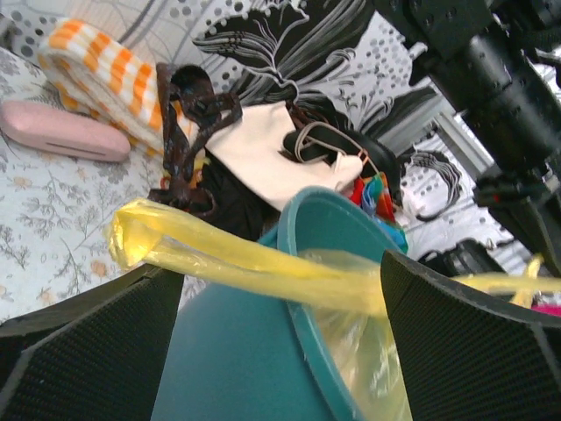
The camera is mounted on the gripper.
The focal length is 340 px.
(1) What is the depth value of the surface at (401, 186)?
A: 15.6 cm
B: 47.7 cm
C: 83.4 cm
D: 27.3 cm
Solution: C
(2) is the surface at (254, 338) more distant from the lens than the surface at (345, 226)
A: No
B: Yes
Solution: A
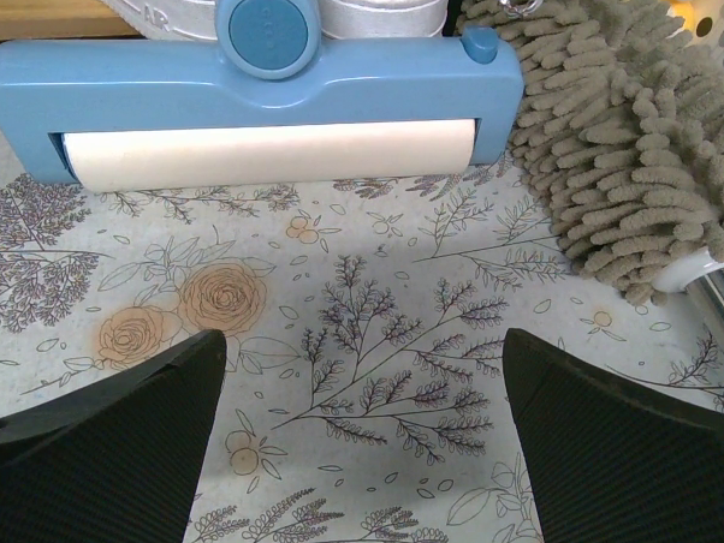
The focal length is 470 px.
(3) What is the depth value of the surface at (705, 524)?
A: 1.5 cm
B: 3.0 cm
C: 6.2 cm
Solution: C
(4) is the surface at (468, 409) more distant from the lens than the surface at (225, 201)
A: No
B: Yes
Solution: A
